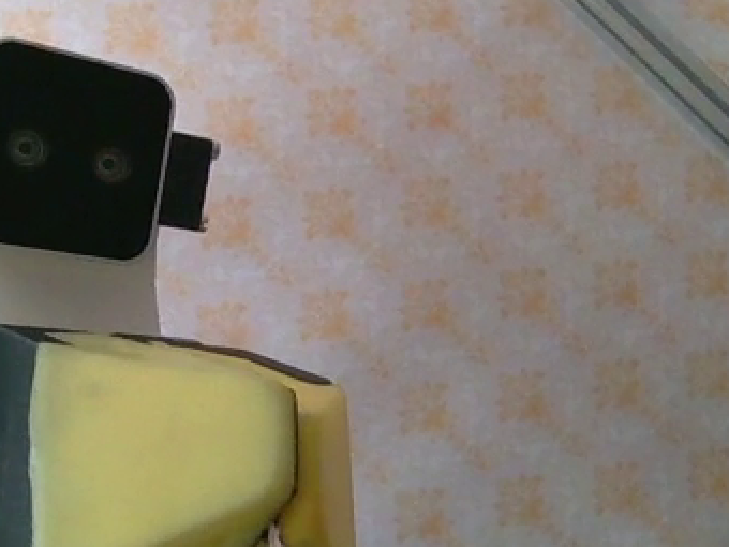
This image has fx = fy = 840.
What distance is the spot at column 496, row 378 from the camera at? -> 78.8 cm
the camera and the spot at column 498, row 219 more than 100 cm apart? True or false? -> false
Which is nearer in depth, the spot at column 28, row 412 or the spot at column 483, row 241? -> the spot at column 28, row 412
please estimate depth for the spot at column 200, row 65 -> 76.0 cm
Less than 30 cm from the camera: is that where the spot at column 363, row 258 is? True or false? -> false
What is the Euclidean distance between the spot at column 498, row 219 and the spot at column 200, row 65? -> 31.2 cm
